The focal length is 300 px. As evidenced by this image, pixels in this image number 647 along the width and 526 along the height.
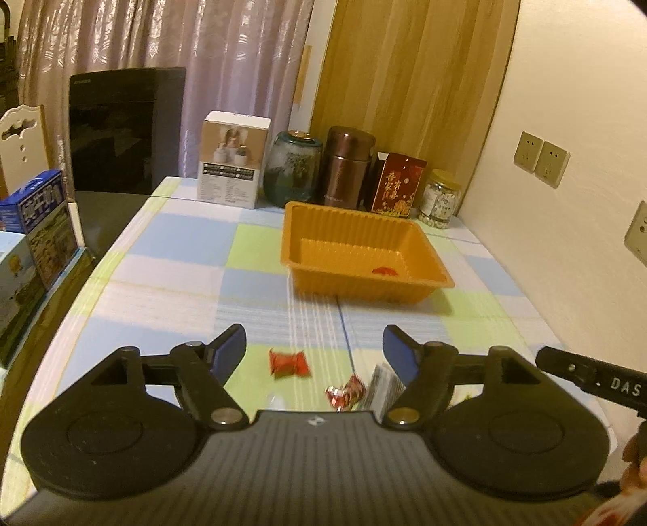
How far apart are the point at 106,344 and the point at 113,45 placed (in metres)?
1.610

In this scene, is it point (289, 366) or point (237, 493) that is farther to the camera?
point (289, 366)

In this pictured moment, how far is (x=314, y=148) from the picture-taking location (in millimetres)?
626

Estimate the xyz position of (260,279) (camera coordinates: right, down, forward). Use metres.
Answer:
(-0.086, 0.036, 0.465)

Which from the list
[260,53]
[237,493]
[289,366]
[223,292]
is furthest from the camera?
[260,53]

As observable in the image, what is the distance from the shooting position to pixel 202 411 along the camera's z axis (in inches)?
2.37

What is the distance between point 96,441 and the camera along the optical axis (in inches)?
1.62

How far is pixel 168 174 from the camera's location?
855 mm

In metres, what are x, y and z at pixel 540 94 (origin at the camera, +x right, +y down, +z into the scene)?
(0.563, -0.405, 0.515)

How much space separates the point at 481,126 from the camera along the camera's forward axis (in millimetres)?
719

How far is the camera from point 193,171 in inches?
58.80

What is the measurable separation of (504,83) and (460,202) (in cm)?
40.7

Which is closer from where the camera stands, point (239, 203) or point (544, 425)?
point (544, 425)

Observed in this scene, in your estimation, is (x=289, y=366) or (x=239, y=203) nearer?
(x=289, y=366)

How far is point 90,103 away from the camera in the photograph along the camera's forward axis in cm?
59.6

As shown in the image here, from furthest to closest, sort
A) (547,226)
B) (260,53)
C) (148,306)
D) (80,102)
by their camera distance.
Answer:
(260,53) → (80,102) → (547,226) → (148,306)

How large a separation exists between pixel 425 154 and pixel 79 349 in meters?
0.859

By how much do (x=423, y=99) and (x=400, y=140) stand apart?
0.131m

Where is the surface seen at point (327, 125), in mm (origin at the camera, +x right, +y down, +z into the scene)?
(30, -320, 689)

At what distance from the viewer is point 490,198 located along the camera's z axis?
2.408 ft

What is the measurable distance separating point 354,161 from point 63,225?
0.857 m

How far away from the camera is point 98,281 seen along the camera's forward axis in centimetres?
36.6

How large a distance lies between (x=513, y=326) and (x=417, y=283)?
0.252 meters
